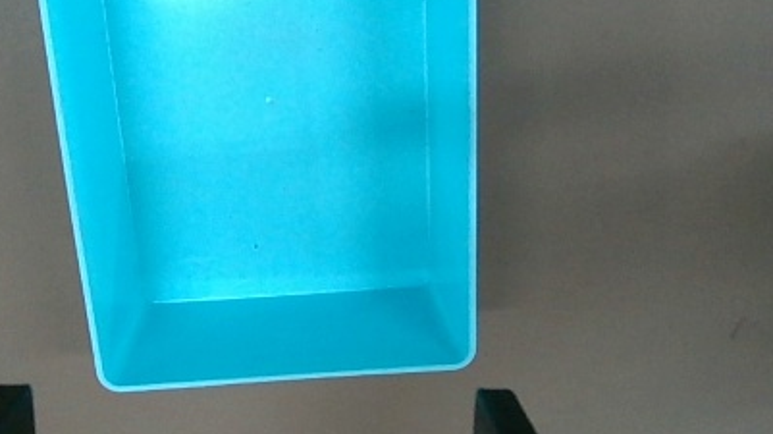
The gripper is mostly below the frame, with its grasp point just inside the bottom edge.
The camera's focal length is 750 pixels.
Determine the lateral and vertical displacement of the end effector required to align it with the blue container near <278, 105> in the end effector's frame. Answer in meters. 0.006 meters to the left, 0.061 meters up.
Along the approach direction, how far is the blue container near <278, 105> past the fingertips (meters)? 0.373 meters.
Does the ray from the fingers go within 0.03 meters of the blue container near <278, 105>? No.
